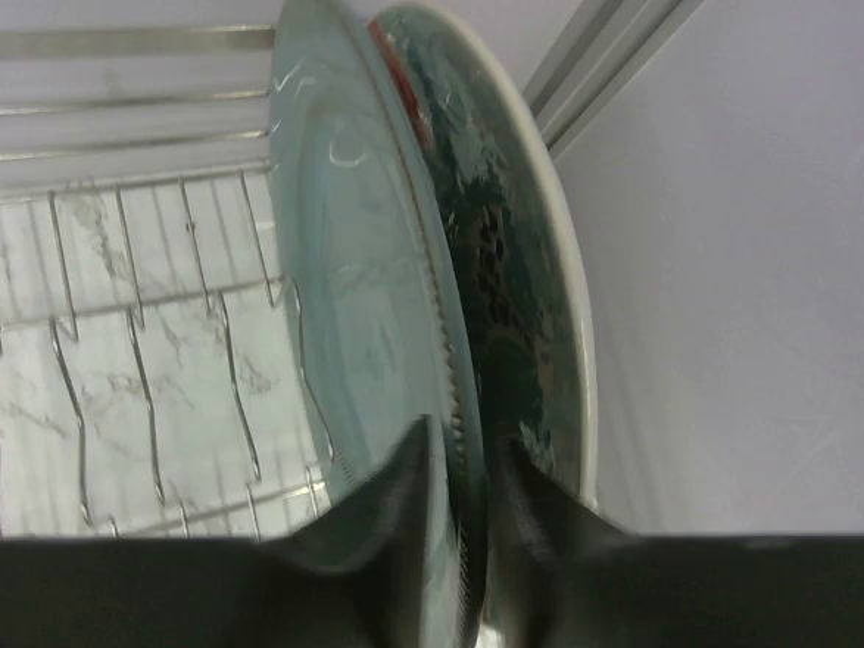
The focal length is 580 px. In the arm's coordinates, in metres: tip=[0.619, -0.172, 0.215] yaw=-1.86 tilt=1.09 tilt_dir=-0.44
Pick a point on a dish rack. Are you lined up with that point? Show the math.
Dish rack: pixel (155, 389)
Where the gripper would land if it went straight down: (366, 457)
Offset right in the image: about -0.112 m
Offset up in the image: about 0.034 m
Image right, in the arm's axes = (cos(yaw), sin(yaw)) = (cos(-1.86), sin(-1.86)) = (-0.285, -0.958)
Image up, in the arm's axes = (-sin(yaw), cos(yaw)) = (0.958, -0.285)
Move = offset right * image right + offset up * image up = -0.112 * (-0.285, -0.958) + 0.034 * (0.958, -0.285) = (0.064, 0.098) m
Goal = tip + move = (0.619, -0.172) + (0.064, 0.098) = (0.683, -0.074) m
Length of the move = sqrt(0.064^2 + 0.098^2) = 0.117 m
Lined up (within 0.02 m)? 0.117 >= 0.02, so no
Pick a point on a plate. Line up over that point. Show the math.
Plate: pixel (498, 192)
Where the gripper would land if it went straight down: (366, 457)
Offset right in the image: about -0.001 m
Offset up in the image: about 0.052 m
Image right, in the arm's axes = (cos(yaw), sin(yaw)) = (cos(-1.86), sin(-1.86)) = (-0.285, -0.958)
Image up, in the arm's axes = (-sin(yaw), cos(yaw)) = (0.958, -0.285)
Move = offset right * image right + offset up * image up = -0.001 * (-0.285, -0.958) + 0.052 * (0.958, -0.285) = (0.050, -0.014) m
Goal = tip + move = (0.619, -0.172) + (0.050, -0.014) = (0.669, -0.186) m
Length of the move = sqrt(0.050^2 + (-0.014)^2) = 0.052 m
Lined up already (within 0.02 m)? 0.052 >= 0.02, so no
